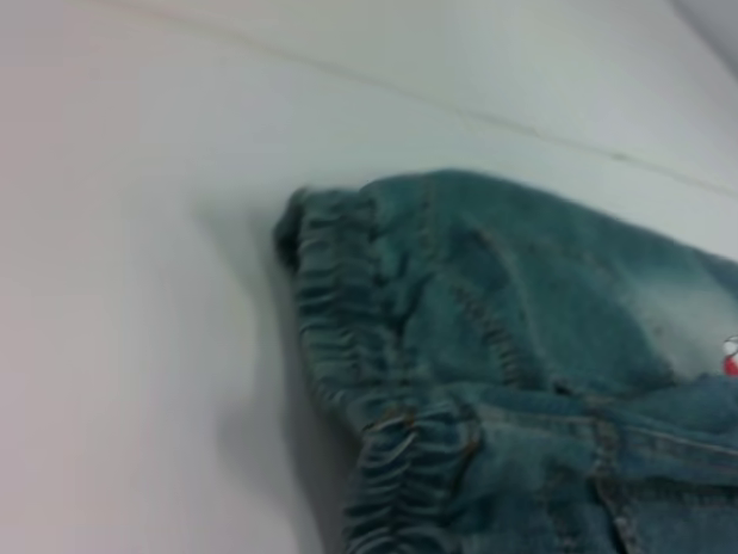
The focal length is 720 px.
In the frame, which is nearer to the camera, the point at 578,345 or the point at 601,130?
the point at 578,345

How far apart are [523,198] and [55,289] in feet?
0.952

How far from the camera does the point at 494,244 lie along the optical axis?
0.412 m

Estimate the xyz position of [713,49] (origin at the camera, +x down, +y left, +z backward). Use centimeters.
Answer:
(-33.3, -50.3, -108.0)

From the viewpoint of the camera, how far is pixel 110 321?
0.893 feet

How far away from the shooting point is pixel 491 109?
0.553 m

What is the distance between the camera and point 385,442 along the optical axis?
260 millimetres

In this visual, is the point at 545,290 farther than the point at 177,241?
Yes

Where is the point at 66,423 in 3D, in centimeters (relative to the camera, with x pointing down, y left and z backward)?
(4.8, 10.0, -24.1)

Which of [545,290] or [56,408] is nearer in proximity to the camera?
[56,408]

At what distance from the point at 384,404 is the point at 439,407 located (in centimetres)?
2.3

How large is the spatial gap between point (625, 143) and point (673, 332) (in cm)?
24.4

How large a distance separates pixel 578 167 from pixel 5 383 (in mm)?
449

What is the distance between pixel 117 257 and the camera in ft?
0.952

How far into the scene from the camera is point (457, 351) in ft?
1.123

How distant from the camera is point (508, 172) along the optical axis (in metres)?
0.501

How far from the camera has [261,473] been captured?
0.268 meters
